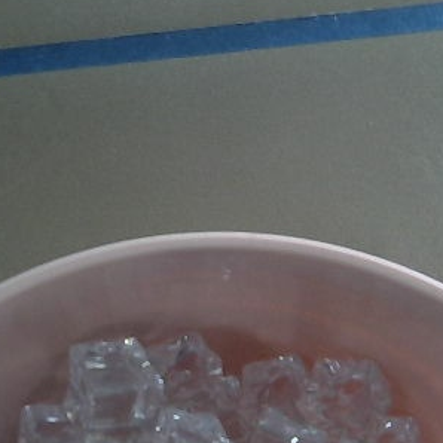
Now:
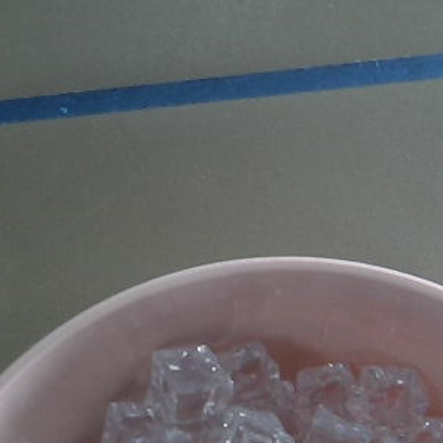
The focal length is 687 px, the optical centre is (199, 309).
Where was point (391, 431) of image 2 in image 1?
[348, 434]
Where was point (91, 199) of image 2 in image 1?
[13, 172]
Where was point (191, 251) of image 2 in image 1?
[126, 230]
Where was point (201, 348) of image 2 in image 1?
[129, 341]
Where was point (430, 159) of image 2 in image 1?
[394, 125]
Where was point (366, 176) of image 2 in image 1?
[323, 144]
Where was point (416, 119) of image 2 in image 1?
[379, 80]
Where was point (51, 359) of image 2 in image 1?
out of view
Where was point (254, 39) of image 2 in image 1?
out of view
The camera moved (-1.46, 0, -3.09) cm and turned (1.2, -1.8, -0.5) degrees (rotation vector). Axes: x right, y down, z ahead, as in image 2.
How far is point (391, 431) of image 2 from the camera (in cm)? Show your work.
In image 1: (348, 434)
Lens distortion: small
Corrected for the turn = (348, 434) rotated by (-1.2, 1.8, 0.5) degrees = (370, 451)
Disparity in x = 370 - 391 = -21 px
Pixels from centre = 370 - 199 = 171 px
Depth = (focal length × move right - pixels from centre × move ahead) / disparity = (687 × (-1.46) - 171 × (-3.09)) / (-21) = (-1003.02 - (-528.39)) / (-21) = -474.63 / (-21) = 22.6 cm
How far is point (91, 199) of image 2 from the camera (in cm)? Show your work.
In image 1: (13, 172)
Lens distortion: small
Corrected for the turn = (13, 172) rotated by (-1.2, 1.8, 0.5) degrees = (38, 186)
Disparity in x = 38 - 91 = -53 px
Pixels from centre = 38 - 199 = -161 px
Depth = (focal length × move right - pixels from centre × move ahead) / disparity = (687 × (-1.46) - (-161) × (-3.09)) / (-53) = (-1003.02 - 497.49) / (-53) = -1500.51 / (-53) = 28.3 cm
